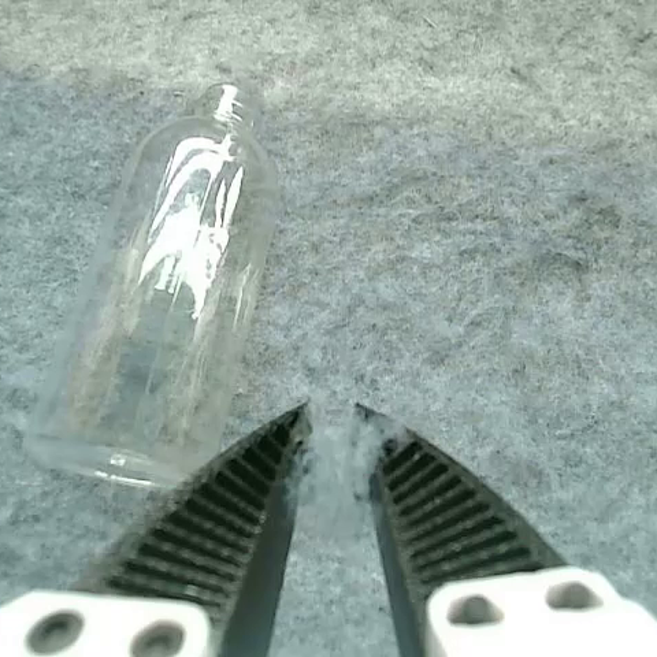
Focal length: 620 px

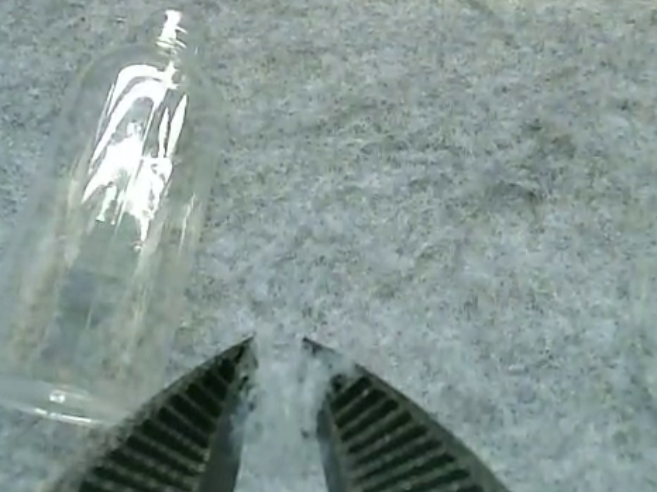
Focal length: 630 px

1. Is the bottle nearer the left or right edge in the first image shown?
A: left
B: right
A
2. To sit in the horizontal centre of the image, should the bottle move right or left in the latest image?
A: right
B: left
A
